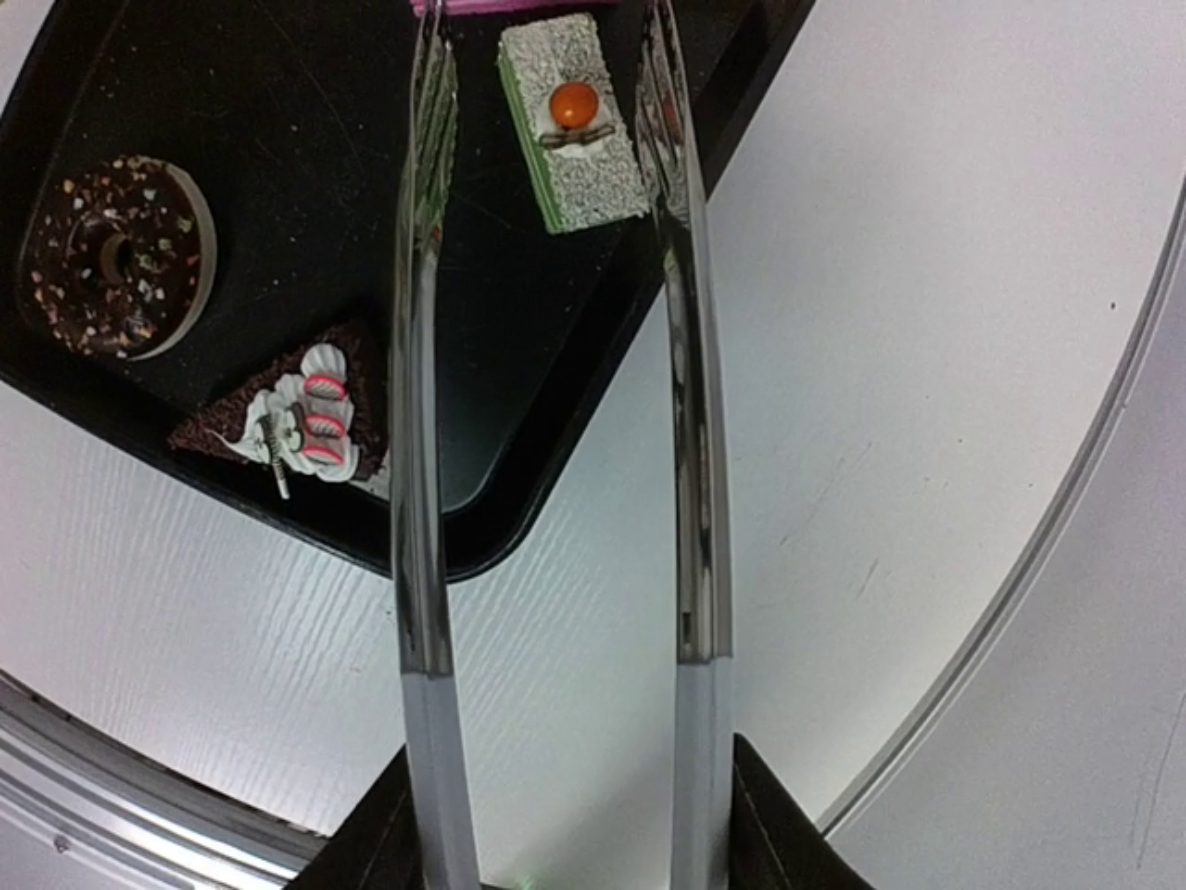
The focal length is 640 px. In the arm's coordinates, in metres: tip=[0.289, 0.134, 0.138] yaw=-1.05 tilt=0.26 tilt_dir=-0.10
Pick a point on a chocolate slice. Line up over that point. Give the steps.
Chocolate slice: pixel (297, 423)
Spot straight below the gripper: (519, 516)
Error right in the image ≈ -0.065 m
Error up in the image ≈ 0.038 m
Image right, in the arm's axes = (cos(yaw), sin(yaw)) = (cos(-1.05), sin(-1.05)) = (0.498, -0.867)
Image up, in the arm's axes = (-sin(yaw), cos(yaw)) = (0.867, 0.498)
Move = error right × image right + error up × image up = -0.065 × (0.498, -0.867) + 0.038 × (0.867, 0.498) = (0.001, 0.075) m
New position = tip + move = (0.289, 0.134) + (0.001, 0.075) = (0.290, 0.209) m
Length of the move = √(0.001² + 0.075²) = 0.075 m
Lined up already (within 0.02 m)? 0.075 ≥ 0.02, so no
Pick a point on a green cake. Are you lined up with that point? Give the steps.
Green cake: pixel (571, 123)
Spot straight below the gripper: (519, 516)
Error right in the image ≈ 0.016 m
Error up in the image ≈ 0.118 m
Image right, in the arm's axes = (cos(yaw), sin(yaw)) = (cos(-1.05), sin(-1.05)) = (0.498, -0.867)
Image up, in the arm's axes = (-sin(yaw), cos(yaw)) = (0.867, 0.498)
Move = error right × image right + error up × image up = 0.016 × (0.498, -0.867) + 0.118 × (0.867, 0.498) = (0.110, 0.045) m
New position = tip + move = (0.289, 0.134) + (0.110, 0.045) = (0.399, 0.179) m
Length of the move = √(0.110² + 0.045²) = 0.119 m
Lined up (within 0.02 m)? 0.119 ≥ 0.02, so no
